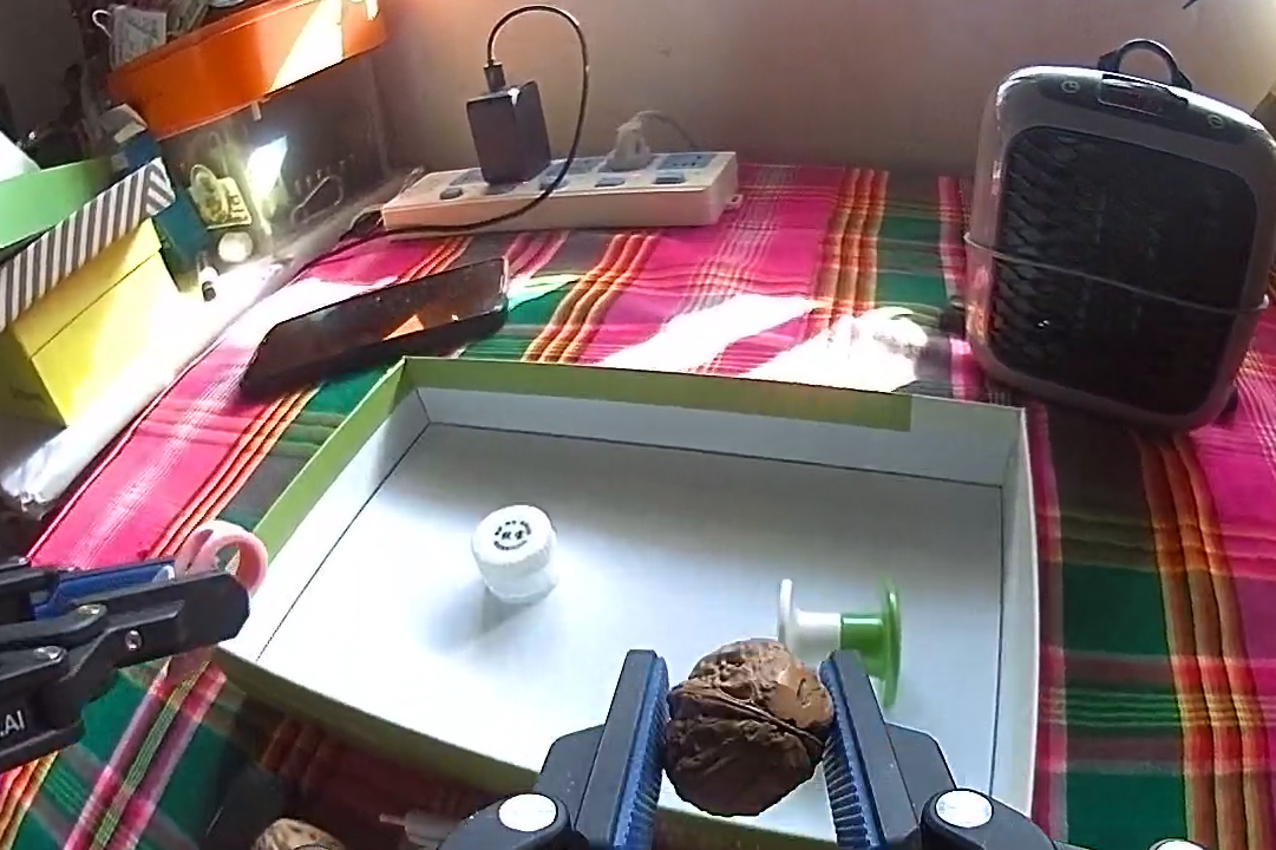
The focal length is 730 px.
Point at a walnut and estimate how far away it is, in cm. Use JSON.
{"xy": [750, 723], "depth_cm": 10.3}
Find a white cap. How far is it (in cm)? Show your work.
Pixel: (514, 542)
Endpoints: (513, 504), (513, 602)
Size in the image = 602 − 504 = 98 px
Physical size ≈ 3.2 cm
Depth = focal length × physical size ÷ size in the image = 730 × 3.2 ÷ 98 = 23.8 cm
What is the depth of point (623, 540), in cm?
24.2
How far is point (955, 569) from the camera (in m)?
0.222
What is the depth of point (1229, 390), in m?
0.232
